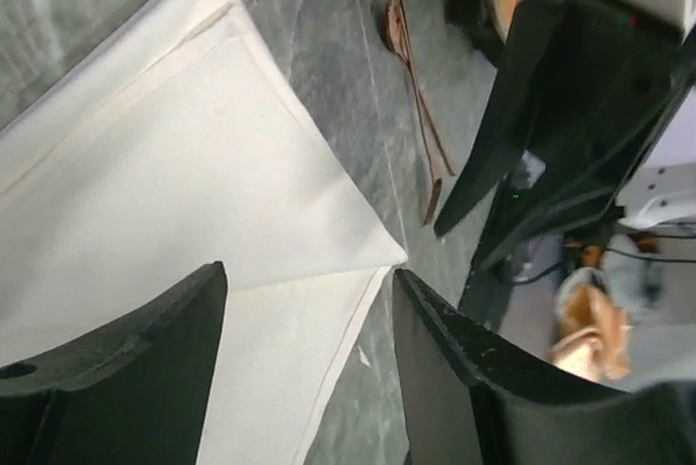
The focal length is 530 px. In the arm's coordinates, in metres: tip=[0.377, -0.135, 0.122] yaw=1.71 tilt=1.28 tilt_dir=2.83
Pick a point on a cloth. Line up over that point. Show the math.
Cloth: at (172, 157)
Spot straight below the gripper: (85, 283)
Error right in the picture: about 0.038 m
Error up in the picture: about 0.061 m
Picture right, in the arm's axes = (cos(yaw), sin(yaw)) = (cos(1.71), sin(1.71)) = (-0.139, 0.990)
Picture up, in the arm's axes = (-sin(yaw), cos(yaw)) = (-0.990, -0.139)
Move = error right * picture right + error up * picture up = 0.038 * (-0.139, 0.990) + 0.061 * (-0.990, -0.139) = (-0.066, 0.029) m
Target = tip + move = (0.377, -0.135) + (-0.066, 0.029) = (0.311, -0.106) m
Length of the move = sqrt((-0.066)^2 + 0.029^2) = 0.072 m
Lined up before moving (within 0.02 m)? 0.072 >= 0.02, so no
